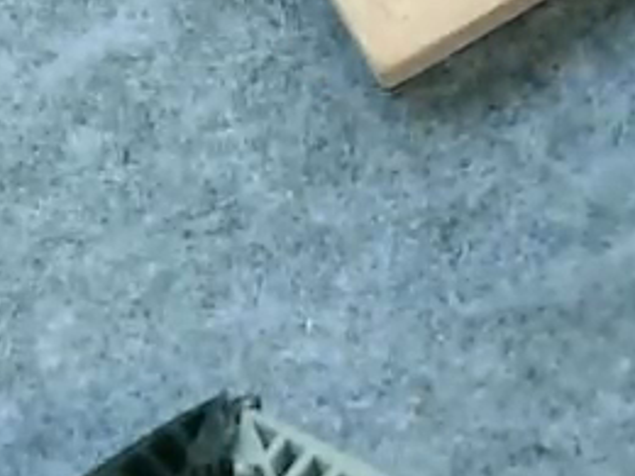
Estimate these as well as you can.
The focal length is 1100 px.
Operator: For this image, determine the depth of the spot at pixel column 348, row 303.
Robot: Looks like 13.3 centimeters.
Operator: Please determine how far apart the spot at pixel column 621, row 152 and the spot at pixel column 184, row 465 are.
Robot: It comes to 6.2 centimeters.
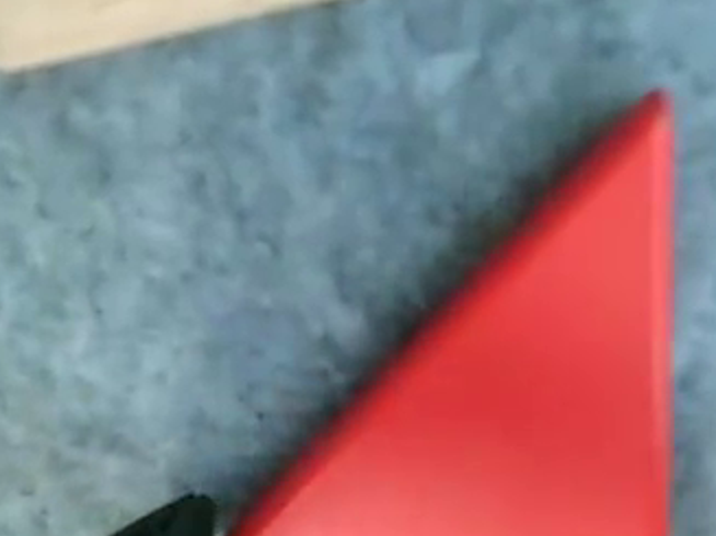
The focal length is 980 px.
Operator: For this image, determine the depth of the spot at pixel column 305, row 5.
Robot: Looks like 8.7 centimeters.
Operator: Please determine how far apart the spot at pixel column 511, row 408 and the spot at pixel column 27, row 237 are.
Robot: It comes to 5.1 centimeters.
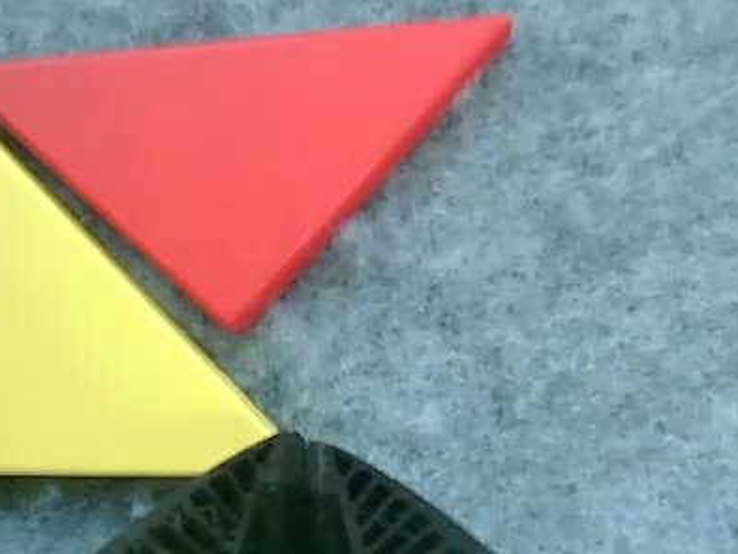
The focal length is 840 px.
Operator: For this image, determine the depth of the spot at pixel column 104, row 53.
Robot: Looks like 14.5 centimeters.
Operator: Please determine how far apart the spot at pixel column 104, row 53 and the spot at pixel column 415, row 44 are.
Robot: It comes to 5.3 centimeters.
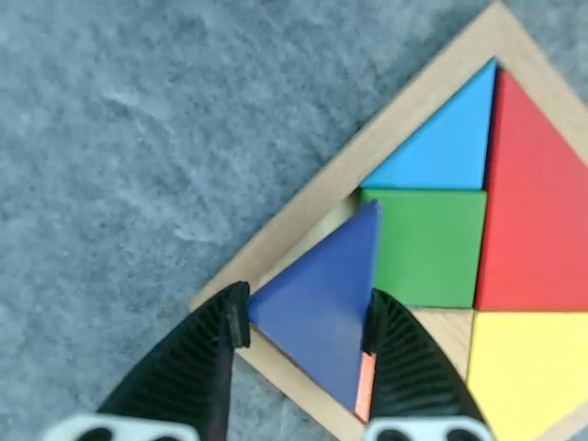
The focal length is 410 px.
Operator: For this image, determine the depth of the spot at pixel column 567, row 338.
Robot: Looks like 12.6 centimeters.
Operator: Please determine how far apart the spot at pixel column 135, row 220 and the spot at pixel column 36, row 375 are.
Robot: It comes to 6.6 centimeters.
